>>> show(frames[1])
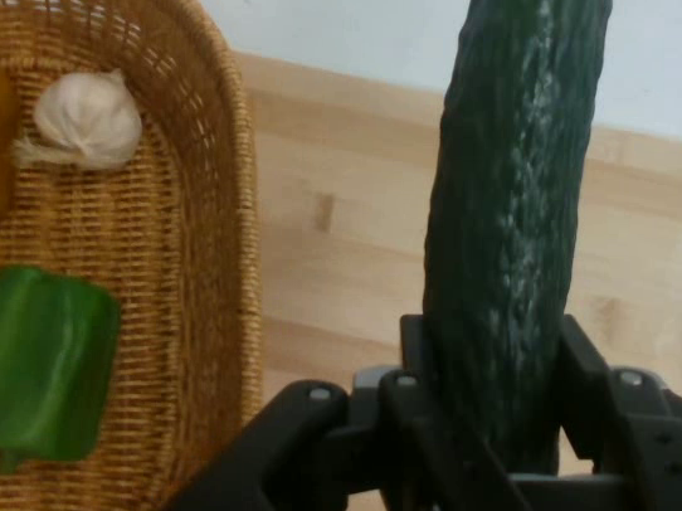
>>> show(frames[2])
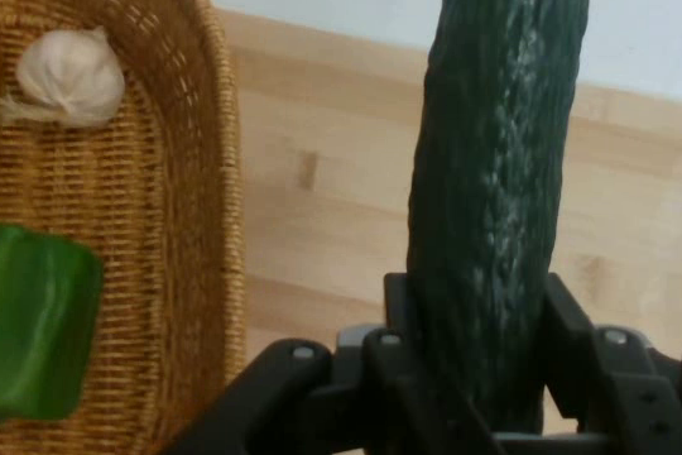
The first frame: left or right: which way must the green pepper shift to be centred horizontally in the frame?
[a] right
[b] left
a
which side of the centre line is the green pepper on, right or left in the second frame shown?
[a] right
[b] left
b
